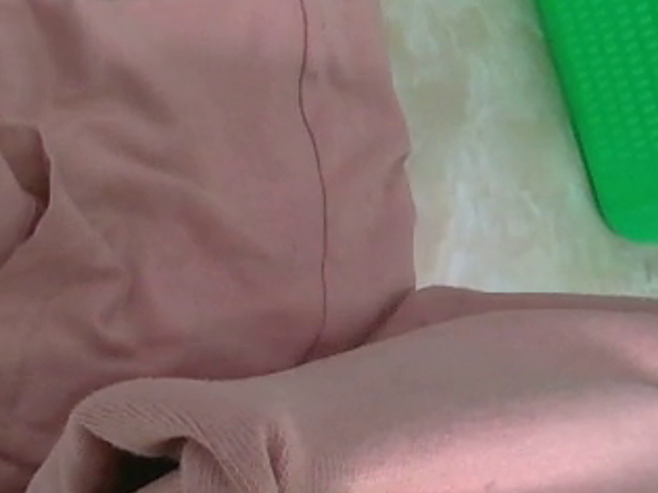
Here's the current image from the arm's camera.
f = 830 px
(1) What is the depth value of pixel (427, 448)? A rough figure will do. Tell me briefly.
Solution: 119 mm or so.
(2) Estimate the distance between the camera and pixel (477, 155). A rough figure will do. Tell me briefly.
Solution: Somewhere near 450 mm.
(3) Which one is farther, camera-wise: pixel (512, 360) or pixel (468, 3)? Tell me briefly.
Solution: Looks like pixel (468, 3).
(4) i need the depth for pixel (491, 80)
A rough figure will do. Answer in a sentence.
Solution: I'd say 475 mm.
